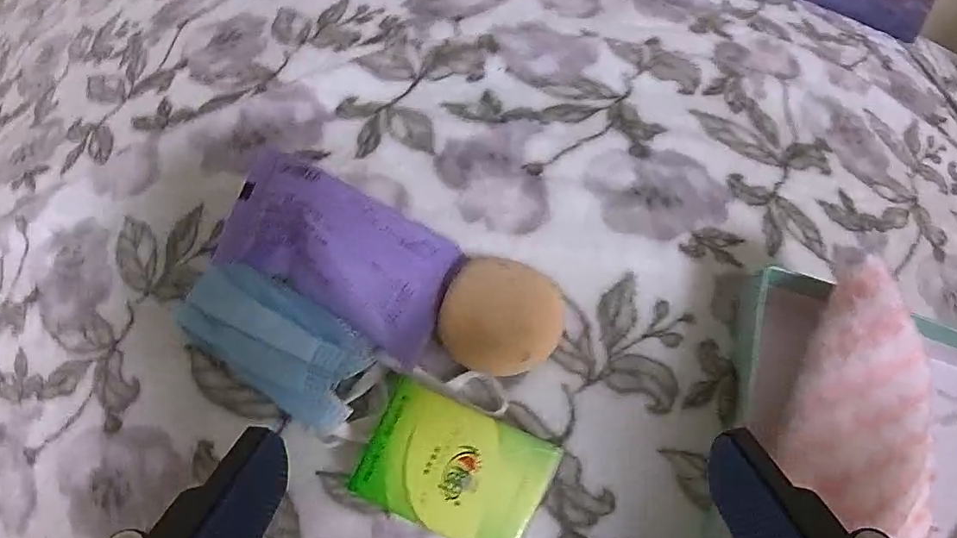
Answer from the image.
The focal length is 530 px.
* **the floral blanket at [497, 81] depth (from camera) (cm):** 28.6
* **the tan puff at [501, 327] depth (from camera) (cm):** 20.8
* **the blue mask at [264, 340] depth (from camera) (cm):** 18.9
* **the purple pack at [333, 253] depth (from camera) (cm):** 19.3
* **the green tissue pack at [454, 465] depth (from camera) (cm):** 17.5
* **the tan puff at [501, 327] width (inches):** 2.0
